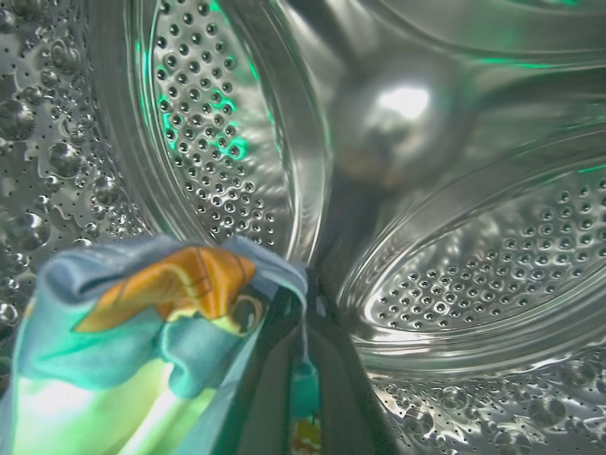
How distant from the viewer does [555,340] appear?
0.22 m

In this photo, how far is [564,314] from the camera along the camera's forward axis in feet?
0.72

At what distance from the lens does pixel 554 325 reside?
221mm

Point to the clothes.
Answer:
(134, 328)

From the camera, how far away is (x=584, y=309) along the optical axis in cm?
21.0

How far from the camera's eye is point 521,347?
0.23 m
